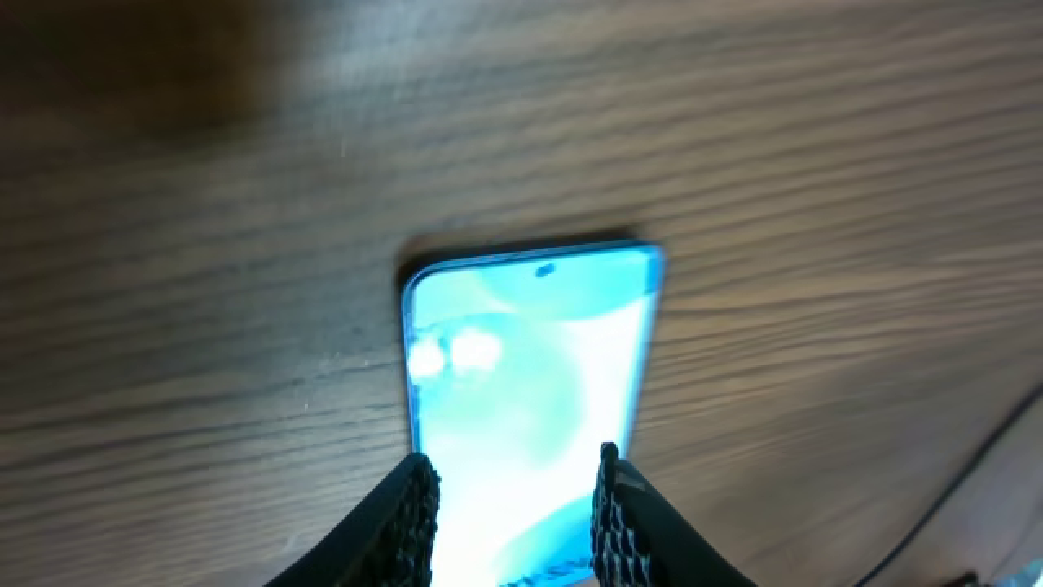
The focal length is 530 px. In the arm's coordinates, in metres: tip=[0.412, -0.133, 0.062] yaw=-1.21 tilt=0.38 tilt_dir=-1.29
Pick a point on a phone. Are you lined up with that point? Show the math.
Phone: pixel (527, 323)
Where the gripper would land: (439, 323)
Gap right in the image ~ 0.026 m
Gap up in the image ~ -0.005 m
Image right, in the arm's axes = (cos(yaw), sin(yaw)) = (cos(-1.21), sin(-1.21)) = (0.353, -0.936)
Image up, in the arm's axes = (-sin(yaw), cos(yaw)) = (0.936, 0.353)
Move = gap right * image right + gap up * image up = 0.026 * (0.353, -0.936) + (-0.005) * (0.936, 0.353) = (0.004, -0.026) m
New position = tip + move = (0.412, -0.133) + (0.004, -0.026) = (0.416, -0.159) m
Distance to move = sqrt(0.004**2 + (-0.026)**2) = 0.026 m
Lined up (within 0.02 m)? 0.026 >= 0.02, so no
